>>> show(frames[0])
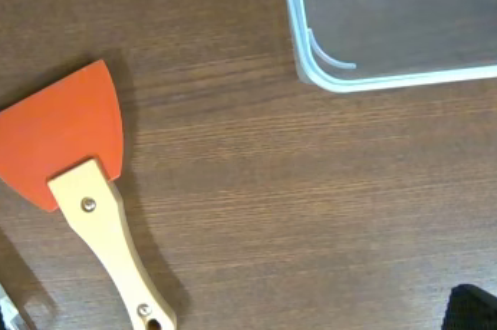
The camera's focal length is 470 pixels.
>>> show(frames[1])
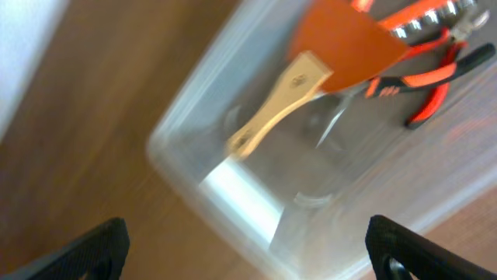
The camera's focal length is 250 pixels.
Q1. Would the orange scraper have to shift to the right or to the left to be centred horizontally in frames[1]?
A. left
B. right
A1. A. left

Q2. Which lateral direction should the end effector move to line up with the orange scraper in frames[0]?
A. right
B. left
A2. B. left

